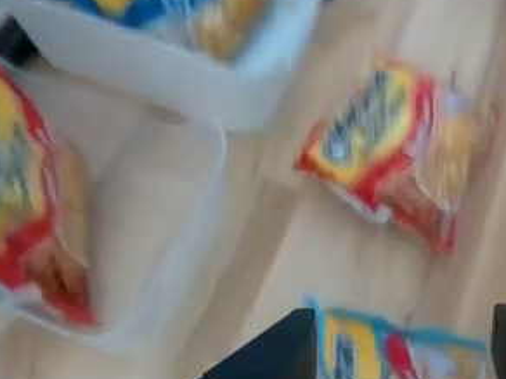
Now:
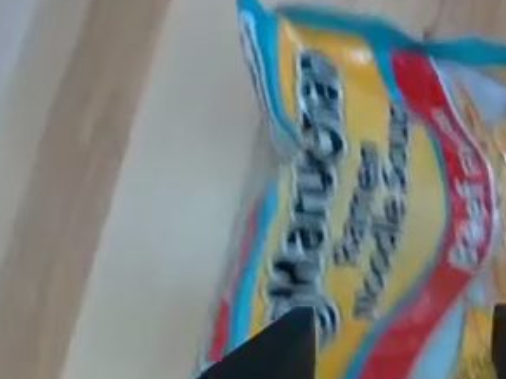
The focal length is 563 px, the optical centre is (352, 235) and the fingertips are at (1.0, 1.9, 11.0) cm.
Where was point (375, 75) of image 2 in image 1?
[374, 348]
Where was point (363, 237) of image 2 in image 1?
out of view
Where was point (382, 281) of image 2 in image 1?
out of view
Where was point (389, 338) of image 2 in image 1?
out of view
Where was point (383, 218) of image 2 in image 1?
out of view
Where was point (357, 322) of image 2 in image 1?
out of view
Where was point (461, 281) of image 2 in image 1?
out of view
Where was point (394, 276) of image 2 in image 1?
out of view
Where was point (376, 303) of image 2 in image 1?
out of view
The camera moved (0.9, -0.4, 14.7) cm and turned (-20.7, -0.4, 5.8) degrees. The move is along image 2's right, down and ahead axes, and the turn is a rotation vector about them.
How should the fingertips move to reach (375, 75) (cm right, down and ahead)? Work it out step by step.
Match in image 1: (374, 348)
Lens distortion: small
Corrected for the turn = (374, 348) rotated by (20.7, 0.4, -5.8) degrees = (379, 140)
Parallax in y = 140 - 75 = 65 px
Pixels from centre = 140 - 235 = -95 px
Depth = (focal length * move down - pixels from centre * move ahead) / parallax = (563 * (-0.4) - (-95) * 14.7) / 65 = (-225.2 - (-1396.5)) / 65 = 1171.3 / 65 = 18.0 cm
Right of the camera = (x - centre x) * depth / focal length = (375 - 352) * 18.0 / 563 = 0.7 cm
Down from the camera = (y - centre y) * depth / focal length = (75 - 235) * 18.0 / 563 = -5.1 cm
From the fingertips = (right, down, depth) - fingertips = (0.7, -5.1, 18.0) - (1.0, 1.9, 11.0) = (-0.3, -7.0, 7.0) cm
Between the fingers? no
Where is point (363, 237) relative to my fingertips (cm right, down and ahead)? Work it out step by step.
Match in image 1: out of view, so can't triangulate
Estimated depth ≈ 16.2 cm
Right of the camera = (x - centre x) * depth / focal length = (363 - 352) * 16.2 / 563 = 0.3 cm
Down from the camera = (y - centre y) * depth / focal length = (237 - 235) * 16.2 / 563 = 0.1 cm
From the fingertips = (right, down, depth) - fingertips = (0.3, 0.1, 16.2) - (1.0, 1.9, 11.0) = (-0.7, -1.8, 5.2) cm
Between the fingers? no
